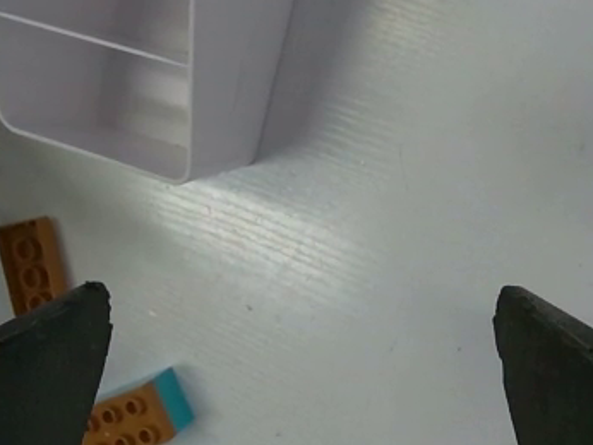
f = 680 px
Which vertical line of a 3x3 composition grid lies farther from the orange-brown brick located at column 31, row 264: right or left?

right

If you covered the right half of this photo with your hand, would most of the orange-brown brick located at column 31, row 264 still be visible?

yes

